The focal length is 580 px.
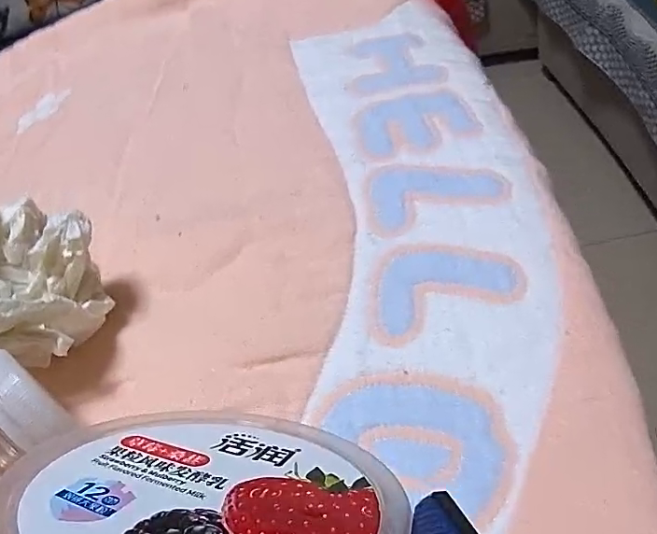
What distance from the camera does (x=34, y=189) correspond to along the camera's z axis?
0.282 metres

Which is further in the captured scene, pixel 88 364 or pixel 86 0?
pixel 86 0

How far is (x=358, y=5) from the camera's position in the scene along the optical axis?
0.348 m

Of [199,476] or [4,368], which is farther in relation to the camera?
[4,368]

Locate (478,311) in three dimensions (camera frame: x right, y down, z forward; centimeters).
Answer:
(4.9, 1.3, 18.3)

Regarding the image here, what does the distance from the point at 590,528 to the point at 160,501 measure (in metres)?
0.112

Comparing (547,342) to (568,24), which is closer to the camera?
(547,342)

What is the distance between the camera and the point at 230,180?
24.9cm

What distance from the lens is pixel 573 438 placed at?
15.0 cm

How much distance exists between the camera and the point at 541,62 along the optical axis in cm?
136.8

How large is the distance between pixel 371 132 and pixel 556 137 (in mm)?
1132

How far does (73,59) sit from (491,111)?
30.6 cm

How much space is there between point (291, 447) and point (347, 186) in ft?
0.418

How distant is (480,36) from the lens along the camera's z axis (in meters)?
1.367

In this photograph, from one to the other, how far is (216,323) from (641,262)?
1.015 m

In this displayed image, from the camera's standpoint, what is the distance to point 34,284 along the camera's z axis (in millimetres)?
173

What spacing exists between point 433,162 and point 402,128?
0.029 meters

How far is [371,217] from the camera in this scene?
21.9 centimetres

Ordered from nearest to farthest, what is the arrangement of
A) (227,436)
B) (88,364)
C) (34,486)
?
(34,486), (227,436), (88,364)

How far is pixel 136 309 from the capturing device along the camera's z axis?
8.21 inches

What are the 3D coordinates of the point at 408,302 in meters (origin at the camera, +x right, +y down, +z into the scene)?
(0.027, 0.011, 0.190)

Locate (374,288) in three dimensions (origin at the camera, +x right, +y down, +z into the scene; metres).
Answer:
(0.016, 0.007, 0.196)

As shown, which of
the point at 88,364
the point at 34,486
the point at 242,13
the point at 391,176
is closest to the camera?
the point at 34,486
